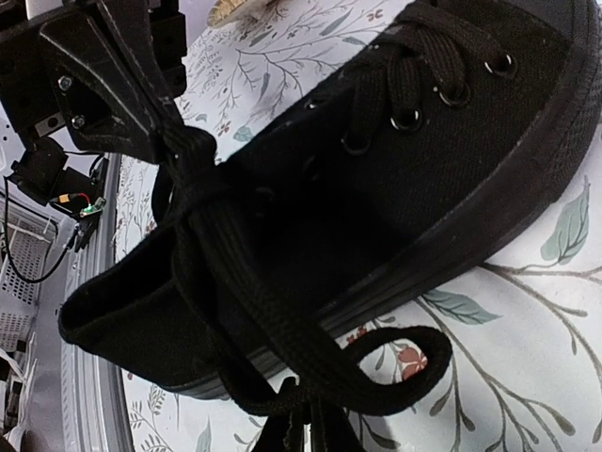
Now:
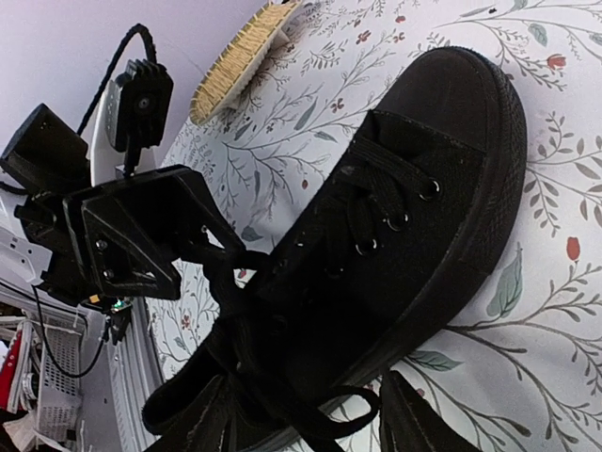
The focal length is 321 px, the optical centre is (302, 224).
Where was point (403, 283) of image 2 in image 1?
[452, 174]
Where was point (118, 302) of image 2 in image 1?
[89, 207]
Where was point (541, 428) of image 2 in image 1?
[589, 427]
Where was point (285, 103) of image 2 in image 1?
[314, 12]
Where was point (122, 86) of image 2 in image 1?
moved
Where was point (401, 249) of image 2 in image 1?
[453, 128]
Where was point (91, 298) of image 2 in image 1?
[61, 198]
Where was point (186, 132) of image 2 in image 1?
[199, 43]
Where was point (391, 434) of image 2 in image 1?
on the gripper
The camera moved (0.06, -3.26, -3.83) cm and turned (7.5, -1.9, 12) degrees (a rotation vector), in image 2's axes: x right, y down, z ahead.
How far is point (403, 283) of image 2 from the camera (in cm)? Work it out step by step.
Match in image 1: (452, 174)
Lens distortion: too large to triangulate
Depth ≈ 11.3 cm
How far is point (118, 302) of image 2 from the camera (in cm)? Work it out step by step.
Match in image 1: (89, 207)
Lens distortion: too large to triangulate
Depth ≈ 43.5 cm
